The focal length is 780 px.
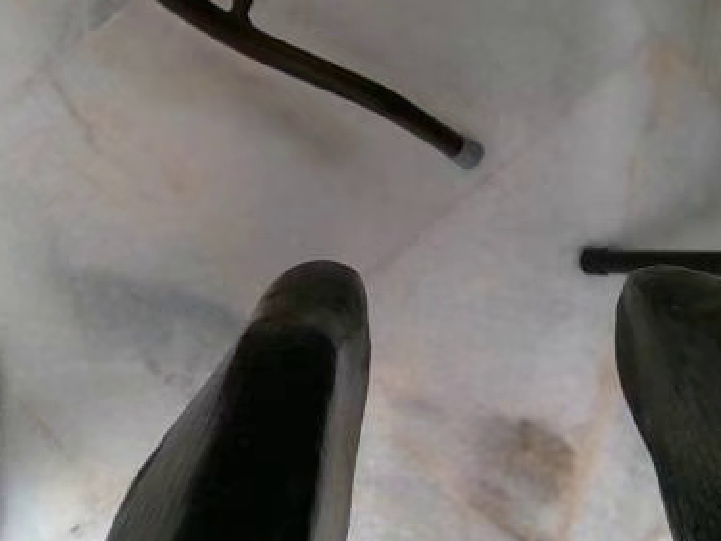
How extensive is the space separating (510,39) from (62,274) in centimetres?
43.9

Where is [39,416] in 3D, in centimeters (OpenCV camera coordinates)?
(-26.1, 11.8, 63.7)

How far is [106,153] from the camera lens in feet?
2.165

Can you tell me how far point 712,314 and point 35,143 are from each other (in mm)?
667

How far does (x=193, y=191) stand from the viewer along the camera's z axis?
659 mm

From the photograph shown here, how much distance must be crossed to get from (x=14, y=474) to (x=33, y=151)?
0.874 ft

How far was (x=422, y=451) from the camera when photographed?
0.650 meters

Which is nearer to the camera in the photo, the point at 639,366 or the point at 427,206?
the point at 639,366

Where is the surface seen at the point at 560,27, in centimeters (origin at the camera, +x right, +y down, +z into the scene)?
(18.1, -22.0, 68.8)

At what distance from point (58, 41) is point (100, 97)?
0.063m

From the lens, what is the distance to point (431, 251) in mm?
664

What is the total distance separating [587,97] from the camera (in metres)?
0.683

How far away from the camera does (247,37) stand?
53.2 cm

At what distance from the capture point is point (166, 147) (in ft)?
2.173

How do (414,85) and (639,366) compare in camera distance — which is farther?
(414,85)

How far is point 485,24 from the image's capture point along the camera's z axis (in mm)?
685

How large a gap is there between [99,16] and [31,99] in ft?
0.304

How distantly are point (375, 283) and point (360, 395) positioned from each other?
0.565 m

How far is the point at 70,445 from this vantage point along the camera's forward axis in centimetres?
63.6

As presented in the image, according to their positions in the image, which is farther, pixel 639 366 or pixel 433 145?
pixel 433 145

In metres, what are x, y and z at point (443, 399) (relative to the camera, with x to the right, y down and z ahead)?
(0.069, 0.108, 0.654)
